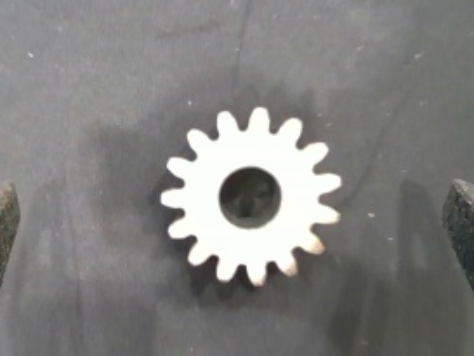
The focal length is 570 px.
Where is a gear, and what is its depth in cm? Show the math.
Position in the image: (263, 230)
Edge pixels: (250, 115), (250, 280)
Size in the image = 280 - 115 = 165 px
Physical size ≈ 3.9 cm
Distance = focal length · physical size / size in the image = 570 · 3.9 / 165 = 13.5 cm
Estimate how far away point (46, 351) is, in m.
0.170
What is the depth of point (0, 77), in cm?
15.8
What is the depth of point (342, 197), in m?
0.155
